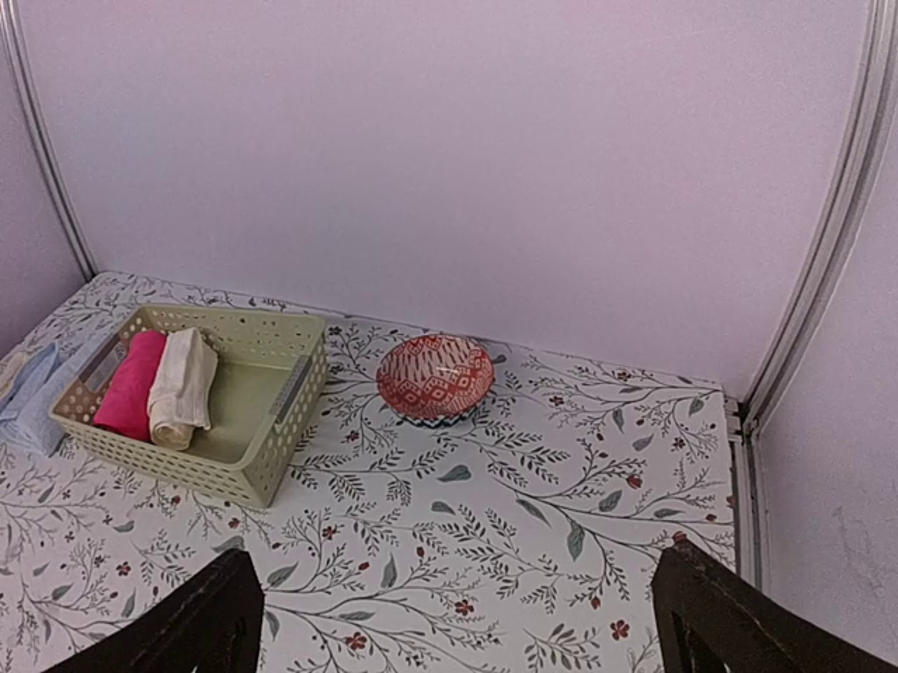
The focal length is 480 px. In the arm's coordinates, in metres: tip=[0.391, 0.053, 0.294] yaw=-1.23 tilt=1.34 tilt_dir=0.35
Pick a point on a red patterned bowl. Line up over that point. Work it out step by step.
Red patterned bowl: at (435, 377)
Where the gripper would land: below the picture
Error right in the picture ≈ -0.026 m
Error up in the picture ≈ 0.339 m
Picture right, in the arm's axes = (cos(yaw), sin(yaw)) = (cos(-1.23), sin(-1.23)) = (0.334, -0.942)
Picture up, in the arm's axes = (-sin(yaw), cos(yaw)) = (0.942, 0.334)
Move = error right · picture right + error up · picture up = -0.026 · (0.334, -0.942) + 0.339 · (0.942, 0.334) = (0.311, 0.138) m
New position = tip + move = (0.391, 0.053) + (0.311, 0.138) = (0.702, 0.191) m
Distance to move = √(0.311² + 0.138²) = 0.340 m
Lined up already (within 0.02 m)? 0.340 ≥ 0.02, so no
